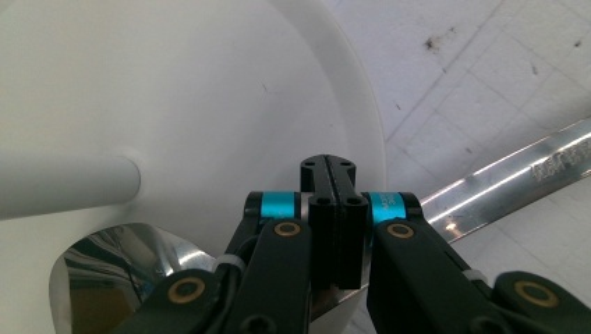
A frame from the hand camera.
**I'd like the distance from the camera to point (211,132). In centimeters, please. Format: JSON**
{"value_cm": 12.0}

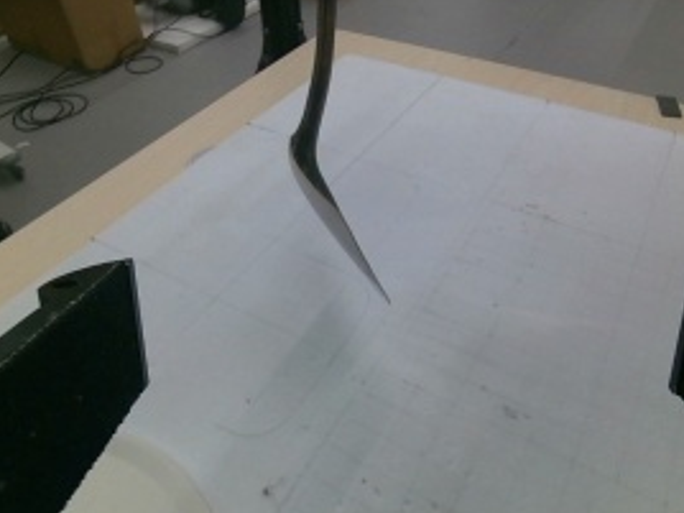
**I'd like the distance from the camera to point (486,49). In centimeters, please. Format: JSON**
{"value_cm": 214.6}

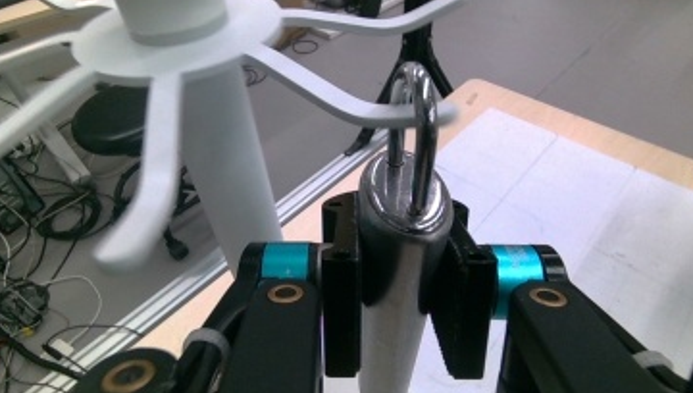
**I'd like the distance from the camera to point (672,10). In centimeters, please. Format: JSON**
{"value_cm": 238.6}

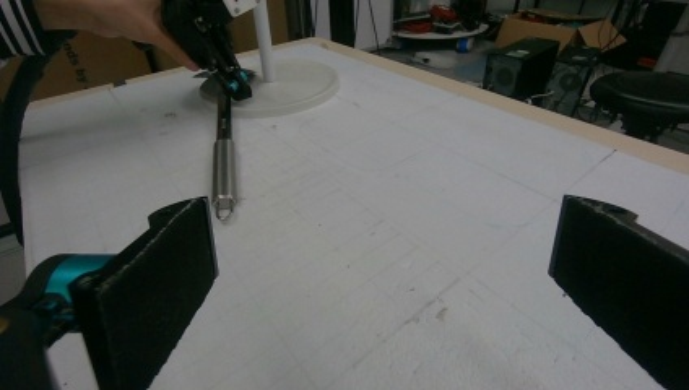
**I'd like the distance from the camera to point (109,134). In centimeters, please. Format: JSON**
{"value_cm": 43.9}

